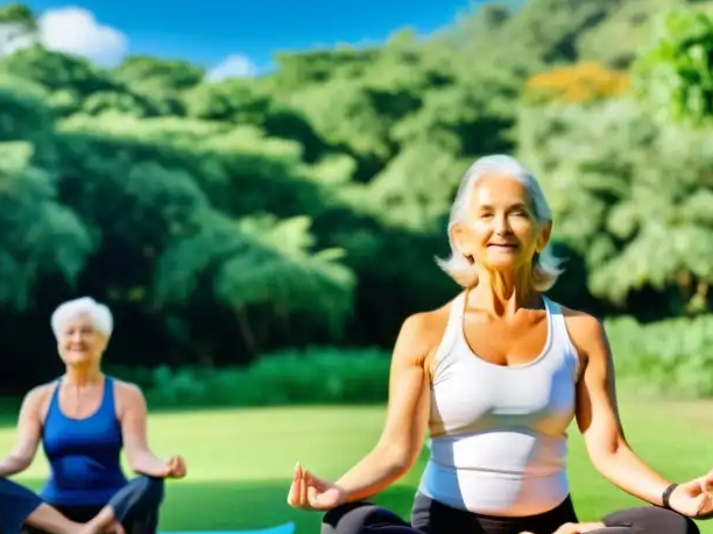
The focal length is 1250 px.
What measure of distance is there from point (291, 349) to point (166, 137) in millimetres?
4552

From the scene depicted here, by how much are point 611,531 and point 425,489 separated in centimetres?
52

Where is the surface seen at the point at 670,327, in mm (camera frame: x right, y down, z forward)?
(5119, 990, 20572)

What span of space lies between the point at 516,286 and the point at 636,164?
18297 millimetres

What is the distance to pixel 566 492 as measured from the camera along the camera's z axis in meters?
3.41

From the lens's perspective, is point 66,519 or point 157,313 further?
point 157,313

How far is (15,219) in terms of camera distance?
17.5 meters

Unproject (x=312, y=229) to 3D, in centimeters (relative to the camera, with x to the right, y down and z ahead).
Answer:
(-87, -74, 2476)

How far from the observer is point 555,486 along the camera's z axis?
3.31m

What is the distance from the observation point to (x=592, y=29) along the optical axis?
39.6 meters

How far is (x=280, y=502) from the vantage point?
719cm

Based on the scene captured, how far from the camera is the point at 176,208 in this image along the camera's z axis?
21.0m

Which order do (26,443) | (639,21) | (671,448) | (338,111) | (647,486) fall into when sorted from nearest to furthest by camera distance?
(647,486)
(26,443)
(671,448)
(338,111)
(639,21)

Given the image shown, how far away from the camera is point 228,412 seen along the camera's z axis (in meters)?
16.4

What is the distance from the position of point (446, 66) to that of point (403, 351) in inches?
1172

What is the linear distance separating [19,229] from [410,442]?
15255 millimetres

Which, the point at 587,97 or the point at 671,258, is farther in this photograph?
the point at 587,97

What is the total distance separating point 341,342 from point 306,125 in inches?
251

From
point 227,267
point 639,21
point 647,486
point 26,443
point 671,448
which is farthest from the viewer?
point 639,21

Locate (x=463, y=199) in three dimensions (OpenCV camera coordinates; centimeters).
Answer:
(29, -18, 342)

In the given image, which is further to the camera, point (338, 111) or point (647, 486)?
point (338, 111)

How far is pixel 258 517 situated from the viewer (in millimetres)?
6498

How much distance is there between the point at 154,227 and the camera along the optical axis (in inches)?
839
